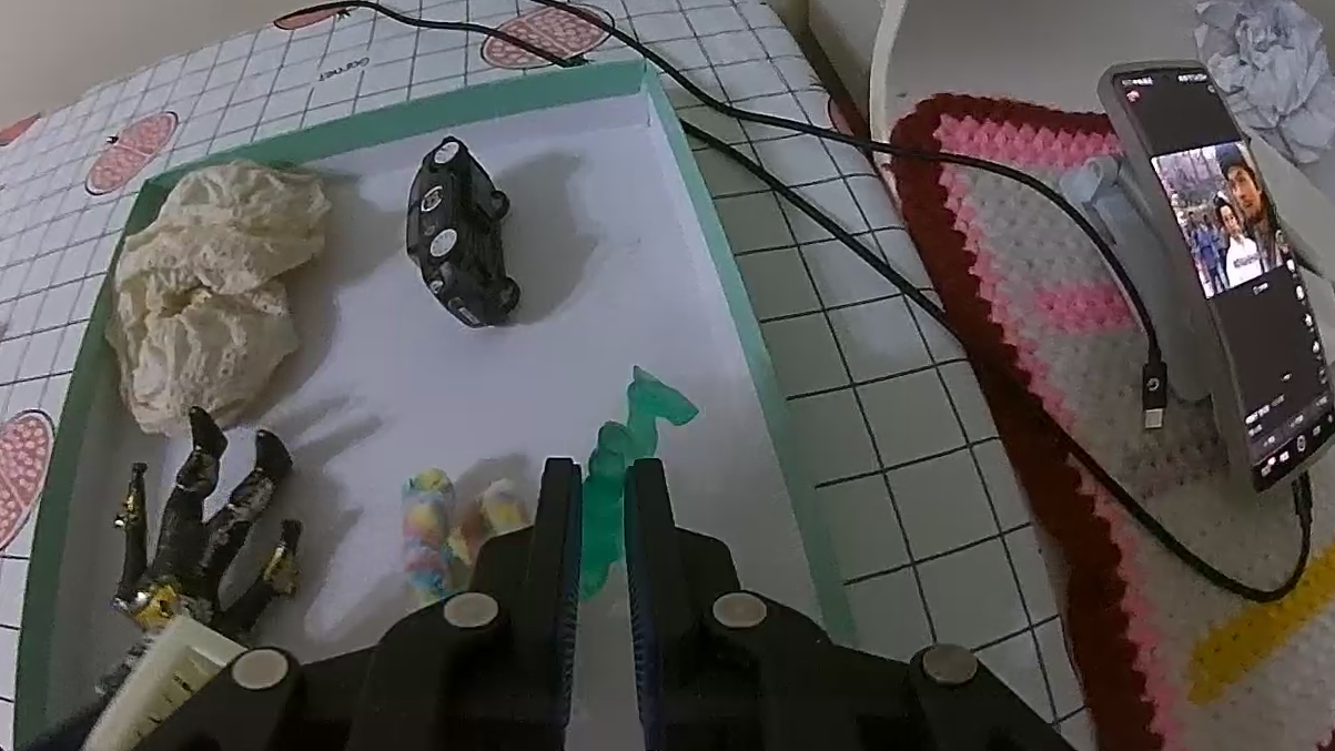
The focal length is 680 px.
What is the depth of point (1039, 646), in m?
0.129
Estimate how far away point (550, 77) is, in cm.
28.0
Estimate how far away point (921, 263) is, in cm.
21.5
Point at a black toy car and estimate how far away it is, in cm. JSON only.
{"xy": [455, 204], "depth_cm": 21.6}
